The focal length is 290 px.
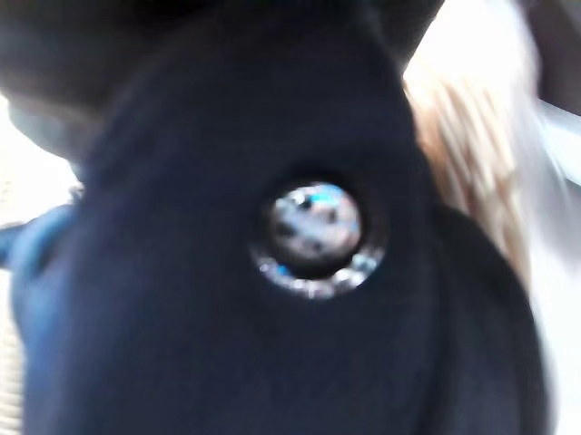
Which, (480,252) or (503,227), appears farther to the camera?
(503,227)

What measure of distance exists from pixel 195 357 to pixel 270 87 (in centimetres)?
5.3

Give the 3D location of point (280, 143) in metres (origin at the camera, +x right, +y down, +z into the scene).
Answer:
(0.001, -0.018, 0.059)

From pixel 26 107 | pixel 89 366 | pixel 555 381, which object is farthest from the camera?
pixel 555 381

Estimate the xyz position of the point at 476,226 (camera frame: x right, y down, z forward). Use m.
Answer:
(0.050, -0.001, 0.072)

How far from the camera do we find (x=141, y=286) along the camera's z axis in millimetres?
53

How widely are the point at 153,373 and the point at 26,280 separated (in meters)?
0.04

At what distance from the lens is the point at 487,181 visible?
0.448 ft

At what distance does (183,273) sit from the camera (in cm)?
5.4

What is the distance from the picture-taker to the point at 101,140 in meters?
0.06

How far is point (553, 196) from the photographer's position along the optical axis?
14.9 centimetres

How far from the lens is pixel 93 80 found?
63 millimetres

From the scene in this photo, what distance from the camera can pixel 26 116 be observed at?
0.08 metres

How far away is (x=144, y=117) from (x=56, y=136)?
0.04m

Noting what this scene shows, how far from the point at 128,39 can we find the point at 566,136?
0.704 feet

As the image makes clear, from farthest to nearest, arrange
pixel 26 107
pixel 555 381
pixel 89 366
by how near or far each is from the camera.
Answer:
pixel 555 381, pixel 26 107, pixel 89 366

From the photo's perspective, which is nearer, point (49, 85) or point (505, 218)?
point (49, 85)

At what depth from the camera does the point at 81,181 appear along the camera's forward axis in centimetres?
5.9

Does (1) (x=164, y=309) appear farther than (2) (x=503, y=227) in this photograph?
No

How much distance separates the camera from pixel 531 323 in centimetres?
6.2

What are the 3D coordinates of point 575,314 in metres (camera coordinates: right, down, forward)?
(0.144, 0.040, 0.136)

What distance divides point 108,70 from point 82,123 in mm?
21
